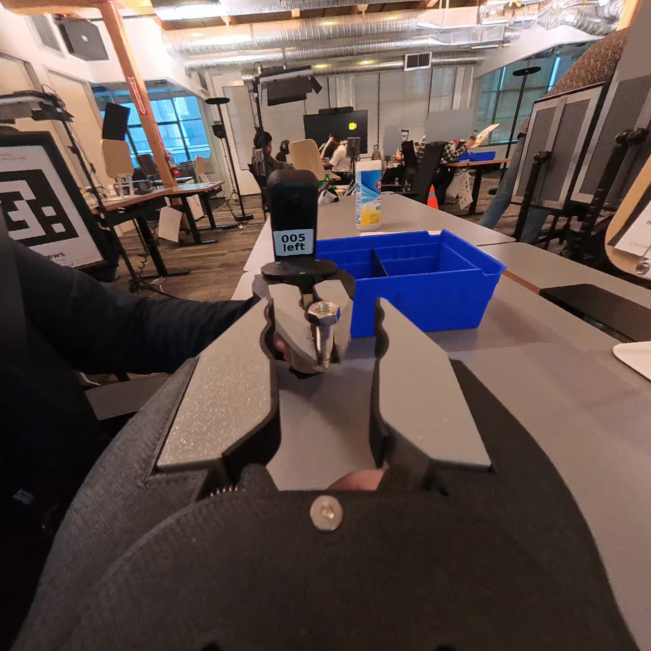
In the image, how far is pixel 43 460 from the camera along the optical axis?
0.27m

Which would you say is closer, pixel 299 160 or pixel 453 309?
pixel 453 309

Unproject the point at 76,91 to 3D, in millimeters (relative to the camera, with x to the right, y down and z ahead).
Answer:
(-3749, -3530, 4118)

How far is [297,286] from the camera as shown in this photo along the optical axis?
234 millimetres

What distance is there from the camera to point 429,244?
54.2 centimetres

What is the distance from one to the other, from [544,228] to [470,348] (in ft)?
11.96

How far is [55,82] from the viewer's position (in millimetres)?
3796

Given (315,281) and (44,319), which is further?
(44,319)

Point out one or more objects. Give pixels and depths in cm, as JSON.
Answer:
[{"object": "wipes canister", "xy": [368, 195], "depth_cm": 90.8}, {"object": "bolt", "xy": [326, 340], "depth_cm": 16.0}, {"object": "blue bin", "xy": [422, 299], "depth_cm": 38.3}]

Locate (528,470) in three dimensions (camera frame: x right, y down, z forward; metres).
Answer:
(0.045, 0.032, 0.061)

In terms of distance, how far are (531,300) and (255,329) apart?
0.54 metres

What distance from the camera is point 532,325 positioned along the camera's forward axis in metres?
0.42

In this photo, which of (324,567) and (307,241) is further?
(307,241)

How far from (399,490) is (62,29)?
22.188ft

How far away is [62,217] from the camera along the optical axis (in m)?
0.66

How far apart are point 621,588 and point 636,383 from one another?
23.3cm

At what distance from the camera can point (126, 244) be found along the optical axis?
13.669 feet

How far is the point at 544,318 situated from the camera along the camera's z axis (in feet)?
1.40
